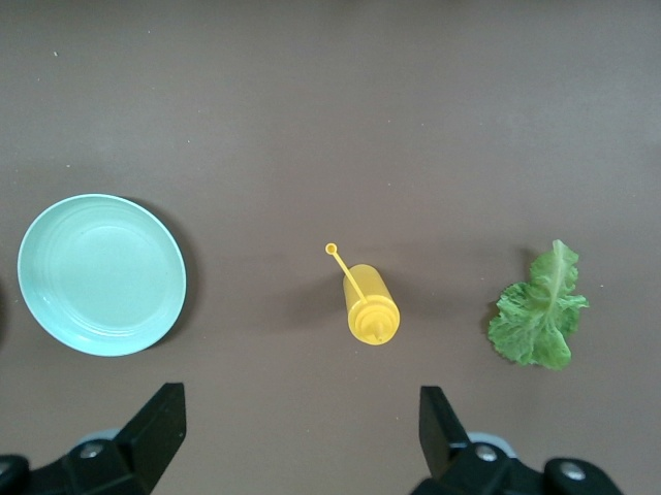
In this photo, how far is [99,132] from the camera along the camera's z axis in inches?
18.48

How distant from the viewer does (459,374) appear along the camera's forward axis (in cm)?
52.6

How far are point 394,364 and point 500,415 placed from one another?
0.17 meters

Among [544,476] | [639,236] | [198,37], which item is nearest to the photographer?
[544,476]

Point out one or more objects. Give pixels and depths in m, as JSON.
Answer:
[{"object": "lettuce leaf", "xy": [540, 314], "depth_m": 0.491}, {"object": "mint green plate", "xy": [100, 275], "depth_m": 0.493}, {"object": "yellow squeeze bottle", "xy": [369, 307], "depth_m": 0.355}]

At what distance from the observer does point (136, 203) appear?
0.48 m

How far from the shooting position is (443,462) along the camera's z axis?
11.7cm

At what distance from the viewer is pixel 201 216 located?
0.49m

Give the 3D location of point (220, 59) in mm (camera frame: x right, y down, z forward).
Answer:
(-130, -219, 457)

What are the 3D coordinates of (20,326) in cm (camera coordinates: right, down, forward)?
(-40.1, 9.9, 50.8)

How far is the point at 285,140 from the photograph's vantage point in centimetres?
47.3

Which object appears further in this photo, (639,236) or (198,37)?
(639,236)

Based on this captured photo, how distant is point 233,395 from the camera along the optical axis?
1.729ft

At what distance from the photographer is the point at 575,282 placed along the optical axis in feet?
1.59

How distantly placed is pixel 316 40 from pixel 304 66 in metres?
0.03

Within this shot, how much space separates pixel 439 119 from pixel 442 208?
0.11 meters

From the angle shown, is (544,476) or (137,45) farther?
(137,45)

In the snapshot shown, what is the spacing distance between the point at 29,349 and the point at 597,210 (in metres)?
0.74
